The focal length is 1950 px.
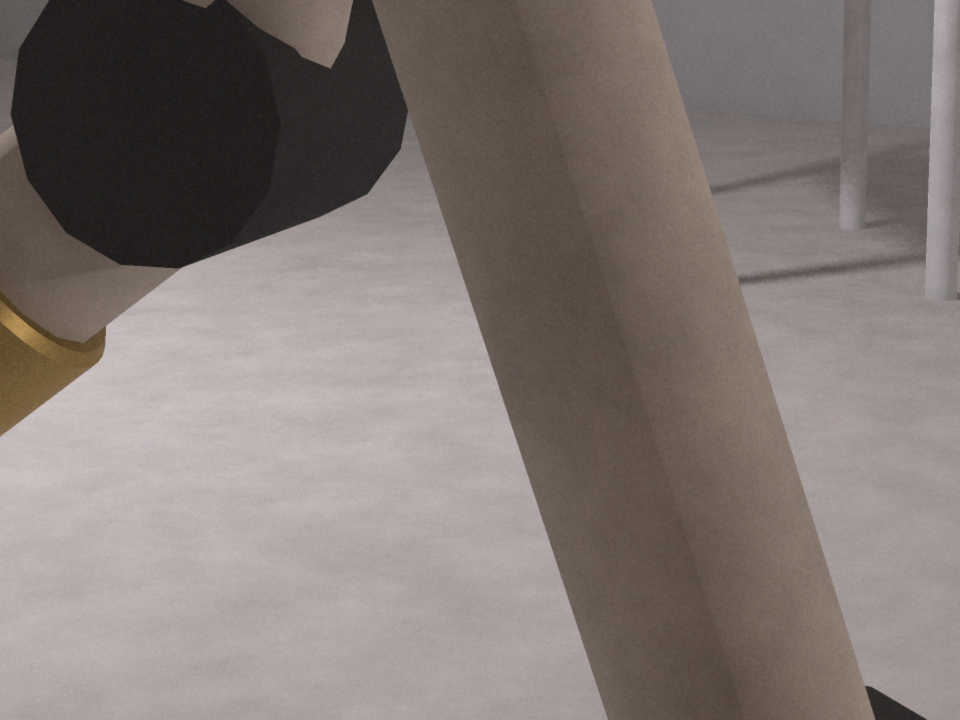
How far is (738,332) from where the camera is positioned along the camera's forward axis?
1.362ft

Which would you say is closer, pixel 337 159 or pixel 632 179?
pixel 632 179

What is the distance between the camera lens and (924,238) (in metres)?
2.045

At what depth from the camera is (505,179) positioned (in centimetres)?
40.1

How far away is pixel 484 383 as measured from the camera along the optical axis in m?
1.476

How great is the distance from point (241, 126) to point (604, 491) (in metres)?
0.132

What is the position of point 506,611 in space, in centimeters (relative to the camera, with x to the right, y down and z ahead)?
(1.4, 13.0, 100.6)

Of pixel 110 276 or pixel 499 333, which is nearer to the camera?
pixel 499 333

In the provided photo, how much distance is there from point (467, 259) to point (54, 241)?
0.441ft

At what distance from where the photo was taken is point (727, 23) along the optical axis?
10.487 feet

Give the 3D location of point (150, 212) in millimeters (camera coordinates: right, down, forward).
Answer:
(-81, -36, 483)

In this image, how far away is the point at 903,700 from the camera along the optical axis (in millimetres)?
886

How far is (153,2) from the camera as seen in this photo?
0.469 m

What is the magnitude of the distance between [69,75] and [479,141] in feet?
0.431

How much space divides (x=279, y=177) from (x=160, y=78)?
38 millimetres

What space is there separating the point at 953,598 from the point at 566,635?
20.6 centimetres

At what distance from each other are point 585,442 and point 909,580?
67.1 cm

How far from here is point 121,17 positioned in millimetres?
473

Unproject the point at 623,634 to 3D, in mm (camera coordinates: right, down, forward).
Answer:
(31, 59, 417)

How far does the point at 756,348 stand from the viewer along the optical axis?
0.423 metres
